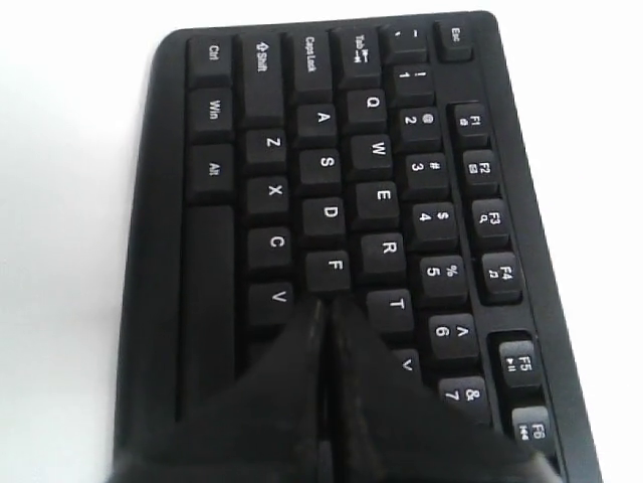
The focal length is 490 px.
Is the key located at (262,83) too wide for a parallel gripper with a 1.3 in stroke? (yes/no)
no
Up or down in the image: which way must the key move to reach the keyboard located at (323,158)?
down
